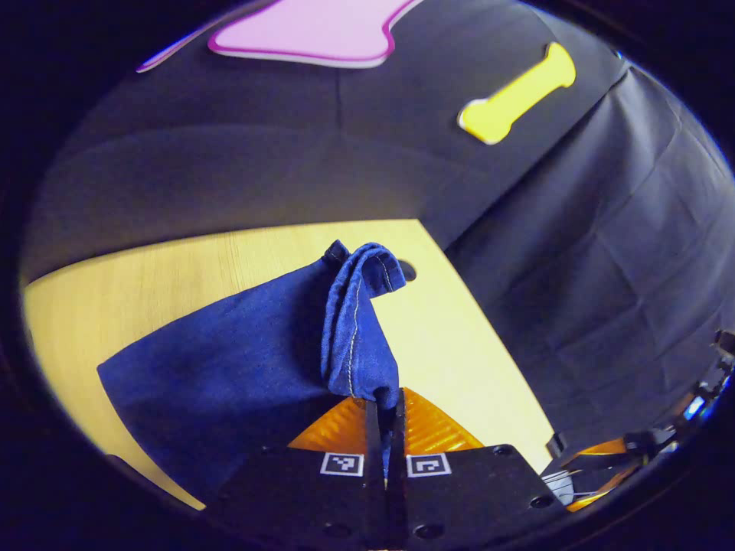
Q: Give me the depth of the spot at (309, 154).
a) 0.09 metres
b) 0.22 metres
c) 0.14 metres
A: b)
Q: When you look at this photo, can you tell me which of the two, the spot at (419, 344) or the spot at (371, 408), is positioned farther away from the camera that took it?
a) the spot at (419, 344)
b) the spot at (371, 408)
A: a)
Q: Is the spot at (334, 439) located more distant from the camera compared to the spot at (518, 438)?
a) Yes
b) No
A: b)
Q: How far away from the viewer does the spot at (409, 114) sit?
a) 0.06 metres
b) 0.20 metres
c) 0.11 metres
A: b)
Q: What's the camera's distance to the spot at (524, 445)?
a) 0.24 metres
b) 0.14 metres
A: a)
